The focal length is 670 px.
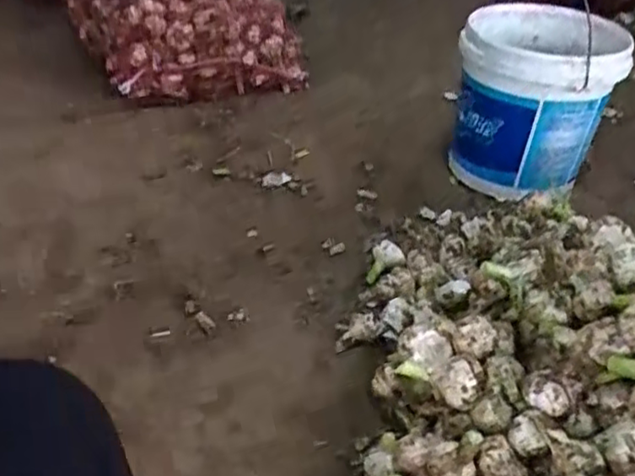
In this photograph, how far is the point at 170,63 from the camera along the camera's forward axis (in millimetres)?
1223

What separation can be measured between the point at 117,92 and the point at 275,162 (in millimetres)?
319

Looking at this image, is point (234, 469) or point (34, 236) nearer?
point (234, 469)

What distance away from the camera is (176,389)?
2.648ft

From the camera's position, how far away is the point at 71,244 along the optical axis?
109.0 cm

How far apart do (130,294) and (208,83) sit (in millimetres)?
537

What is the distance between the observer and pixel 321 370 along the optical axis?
2.674 ft

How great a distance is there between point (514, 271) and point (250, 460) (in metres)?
0.357

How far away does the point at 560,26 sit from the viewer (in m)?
1.196

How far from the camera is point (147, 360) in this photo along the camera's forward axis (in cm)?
81.8

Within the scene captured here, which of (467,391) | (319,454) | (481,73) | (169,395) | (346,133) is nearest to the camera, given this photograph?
(467,391)

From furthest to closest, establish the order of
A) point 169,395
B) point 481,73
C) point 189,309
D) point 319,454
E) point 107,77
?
1. point 107,77
2. point 481,73
3. point 189,309
4. point 169,395
5. point 319,454

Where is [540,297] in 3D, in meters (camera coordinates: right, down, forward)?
(0.227, 0.061, 0.691)

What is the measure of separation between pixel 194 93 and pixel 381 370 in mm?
714

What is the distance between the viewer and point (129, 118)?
3.827ft

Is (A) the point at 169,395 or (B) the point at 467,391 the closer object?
(B) the point at 467,391

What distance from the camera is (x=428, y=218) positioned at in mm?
1033

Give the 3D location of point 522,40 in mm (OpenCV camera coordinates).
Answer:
(351, -338, 1171)

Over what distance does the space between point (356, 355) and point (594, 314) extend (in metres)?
0.294

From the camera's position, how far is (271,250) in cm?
101.0

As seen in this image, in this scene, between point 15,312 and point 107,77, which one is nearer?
point 15,312

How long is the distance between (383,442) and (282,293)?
295 mm

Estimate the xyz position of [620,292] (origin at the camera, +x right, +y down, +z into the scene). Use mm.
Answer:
(284, 51, 639)
